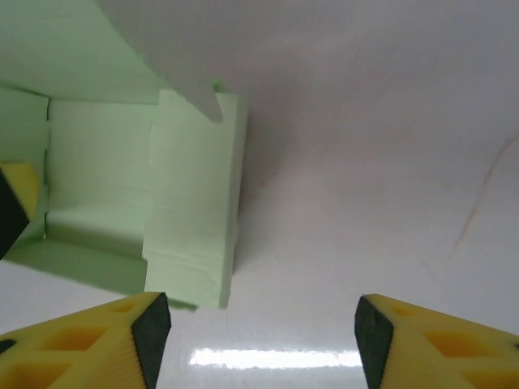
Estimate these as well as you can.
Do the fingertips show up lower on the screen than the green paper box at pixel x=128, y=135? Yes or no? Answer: yes
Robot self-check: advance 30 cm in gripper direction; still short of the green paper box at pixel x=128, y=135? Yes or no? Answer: no
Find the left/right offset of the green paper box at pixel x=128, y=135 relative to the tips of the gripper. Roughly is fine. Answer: 9 cm left
